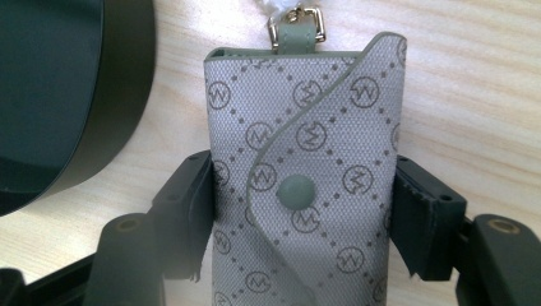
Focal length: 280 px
Operator: Give the 3D distance separating the surface at (106, 15) and the grey patterned key pouch @ (306, 158). Reply in plain English.
Robot: The Euclidean distance from the surface at (106, 15) to the grey patterned key pouch @ (306, 158) measures 7.2 centimetres.
Operator: Of the grey patterned key pouch @ (306, 158) and the surface at (336, 37), which has the smaller depth? Reply in plain English.
Robot: Of the two, the grey patterned key pouch @ (306, 158) and the surface at (336, 37), the one nearest the camera is the grey patterned key pouch @ (306, 158).
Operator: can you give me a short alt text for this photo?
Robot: a robot gripper holds a grey patterned pouch with a green snap over a light wooden surface.
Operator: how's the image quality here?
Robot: it's a bit grainy and soft, but bright enough to make things out clearly.
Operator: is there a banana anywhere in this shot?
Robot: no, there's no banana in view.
Operator: Is it the surface at (366, 92) or the surface at (477, 182) that's closer to the camera? Reply in plain English.
Robot: Looking at the surface at (366, 92) and the surface at (477, 182), what sits nearer the lens is the surface at (366, 92).
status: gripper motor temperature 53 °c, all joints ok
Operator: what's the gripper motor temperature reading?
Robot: 53 °c
